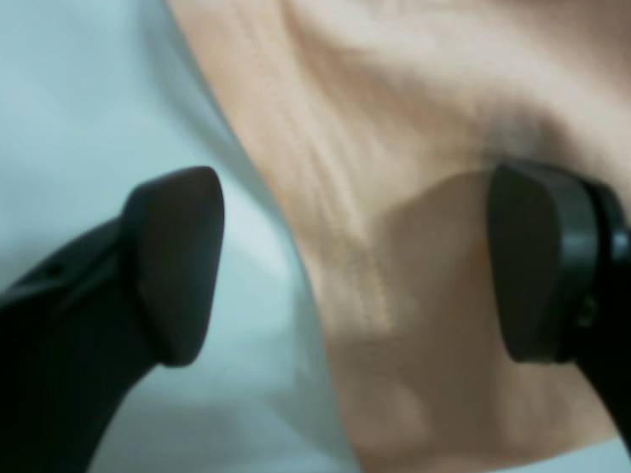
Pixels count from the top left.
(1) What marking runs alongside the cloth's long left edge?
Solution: A stitched hem line
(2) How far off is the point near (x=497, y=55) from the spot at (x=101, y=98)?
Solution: 125 mm
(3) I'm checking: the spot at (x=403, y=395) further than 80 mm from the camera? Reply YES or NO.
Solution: YES
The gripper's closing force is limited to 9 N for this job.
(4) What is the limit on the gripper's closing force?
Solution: The closing force is limited to 9 N.
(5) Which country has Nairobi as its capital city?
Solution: Kenya
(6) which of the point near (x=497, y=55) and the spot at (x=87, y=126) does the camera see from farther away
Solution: The spot at (x=87, y=126)
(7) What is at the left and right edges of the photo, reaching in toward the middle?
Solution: They are the two dark fingers of a gripper.
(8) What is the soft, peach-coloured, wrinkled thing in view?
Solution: It is a piece of thin fabric, possibly a garment.
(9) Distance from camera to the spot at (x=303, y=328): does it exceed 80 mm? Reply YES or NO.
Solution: YES
